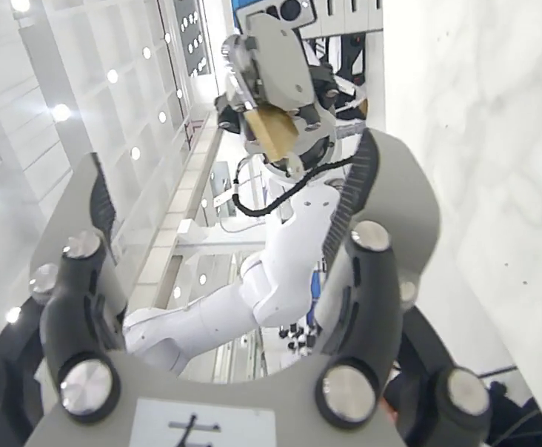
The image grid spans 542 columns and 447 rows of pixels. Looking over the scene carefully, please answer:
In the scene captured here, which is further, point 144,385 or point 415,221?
point 415,221

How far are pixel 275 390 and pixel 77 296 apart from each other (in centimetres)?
5.0

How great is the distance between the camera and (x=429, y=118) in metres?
0.441

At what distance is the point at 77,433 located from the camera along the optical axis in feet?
0.213

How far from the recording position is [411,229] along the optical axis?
0.359 ft

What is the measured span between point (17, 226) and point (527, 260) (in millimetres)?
5007

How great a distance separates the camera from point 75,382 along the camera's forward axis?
0.227 ft

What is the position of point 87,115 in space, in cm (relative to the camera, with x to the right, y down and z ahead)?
(-265.4, -156.3, 465.2)

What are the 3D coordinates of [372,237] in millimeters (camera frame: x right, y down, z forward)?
(27, 3, 103)

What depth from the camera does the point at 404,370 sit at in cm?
10.5

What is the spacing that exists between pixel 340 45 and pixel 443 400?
135.62 inches

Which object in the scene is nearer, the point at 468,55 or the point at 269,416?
the point at 269,416

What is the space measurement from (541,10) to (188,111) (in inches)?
299.38

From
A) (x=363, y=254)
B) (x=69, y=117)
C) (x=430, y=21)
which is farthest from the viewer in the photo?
(x=69, y=117)

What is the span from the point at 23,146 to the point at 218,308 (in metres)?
4.323

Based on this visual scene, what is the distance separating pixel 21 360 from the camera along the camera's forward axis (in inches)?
3.30

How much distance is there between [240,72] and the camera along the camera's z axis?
245mm

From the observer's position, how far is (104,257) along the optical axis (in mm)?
98

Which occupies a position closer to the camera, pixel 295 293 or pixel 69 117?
pixel 295 293

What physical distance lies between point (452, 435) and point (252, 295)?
0.515 m

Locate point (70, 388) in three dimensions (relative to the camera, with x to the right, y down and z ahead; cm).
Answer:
(-3.8, 3.2, 6.8)

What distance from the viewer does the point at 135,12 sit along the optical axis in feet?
17.977

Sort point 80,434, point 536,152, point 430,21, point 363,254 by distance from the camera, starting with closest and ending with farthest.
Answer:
point 80,434
point 363,254
point 536,152
point 430,21
